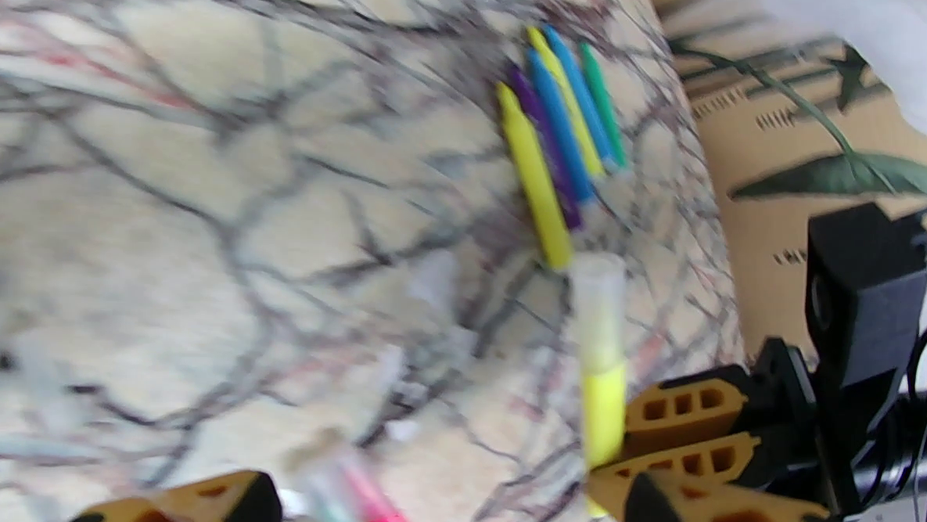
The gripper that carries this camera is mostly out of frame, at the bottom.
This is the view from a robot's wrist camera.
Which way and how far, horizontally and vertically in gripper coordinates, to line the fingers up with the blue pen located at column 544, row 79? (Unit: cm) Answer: Right 7.9 cm, up 2.6 cm
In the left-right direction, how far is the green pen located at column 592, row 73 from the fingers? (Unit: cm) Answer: Right 13.3 cm
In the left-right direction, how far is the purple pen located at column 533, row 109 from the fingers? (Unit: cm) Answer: Right 6.7 cm
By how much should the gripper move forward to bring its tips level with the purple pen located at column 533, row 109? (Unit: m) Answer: 0.264 m
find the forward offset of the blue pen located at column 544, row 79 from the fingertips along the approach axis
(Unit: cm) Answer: 29.3 cm
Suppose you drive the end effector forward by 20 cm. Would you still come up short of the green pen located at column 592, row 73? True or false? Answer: True
